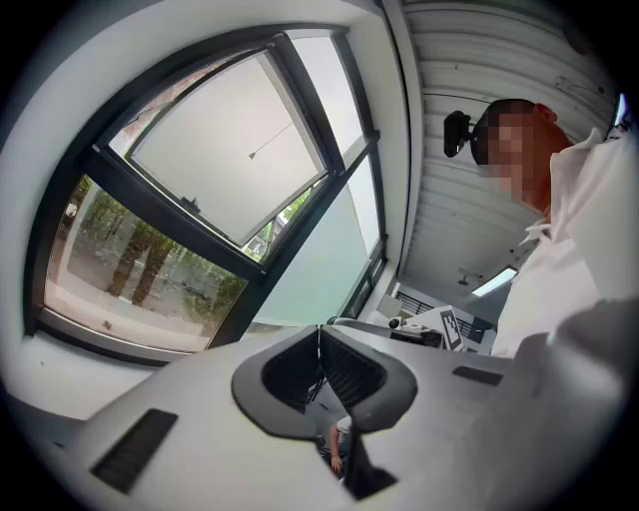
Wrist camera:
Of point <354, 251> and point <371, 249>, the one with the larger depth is point <371, 249>.
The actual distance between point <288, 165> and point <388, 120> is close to 1.01 meters.
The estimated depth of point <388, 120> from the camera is 0.97 meters.
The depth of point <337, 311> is 2.12 meters.
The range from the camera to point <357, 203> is 1.49 meters.
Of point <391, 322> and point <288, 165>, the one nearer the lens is point <391, 322>.
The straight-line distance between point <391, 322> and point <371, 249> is 2.29 meters.
